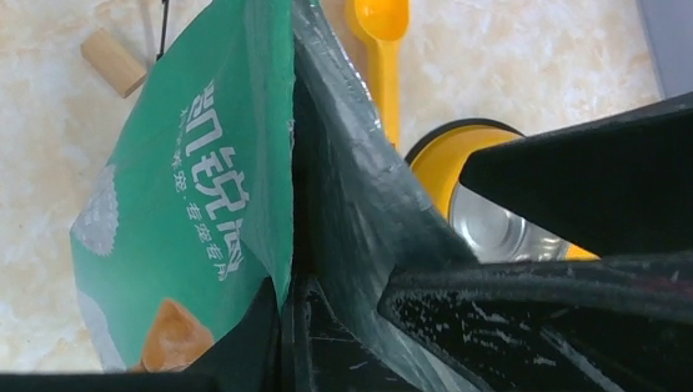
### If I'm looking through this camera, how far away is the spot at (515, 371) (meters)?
Approximately 0.114 meters

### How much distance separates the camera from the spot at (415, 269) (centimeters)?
Approximately 13.1 centimeters

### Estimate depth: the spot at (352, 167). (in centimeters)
Approximately 13.2 centimeters

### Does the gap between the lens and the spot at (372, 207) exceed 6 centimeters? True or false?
True

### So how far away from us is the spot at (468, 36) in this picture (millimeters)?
Approximately 586 millimeters

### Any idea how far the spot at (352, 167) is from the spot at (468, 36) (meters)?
Approximately 0.496 meters

